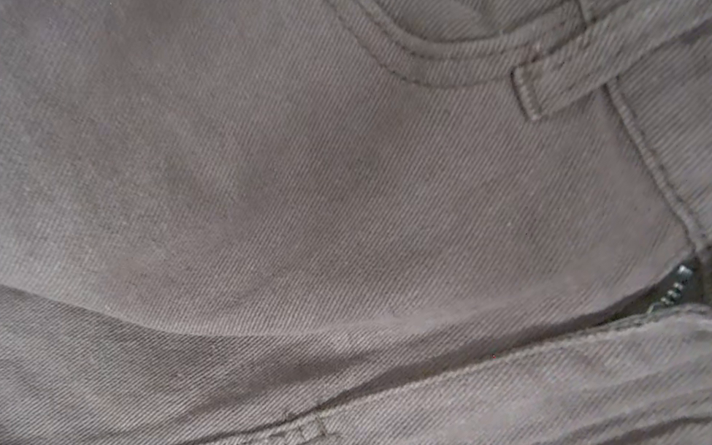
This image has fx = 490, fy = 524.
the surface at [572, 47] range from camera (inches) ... 5.4
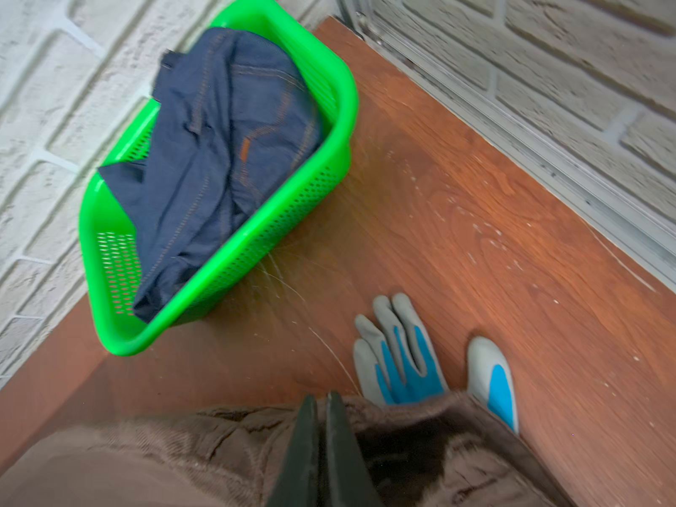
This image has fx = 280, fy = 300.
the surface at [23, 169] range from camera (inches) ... 13.6
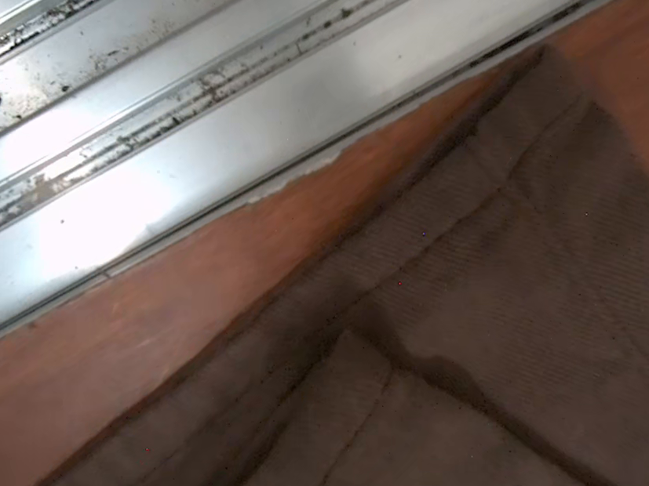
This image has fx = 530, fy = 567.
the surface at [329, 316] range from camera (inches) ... 5.2
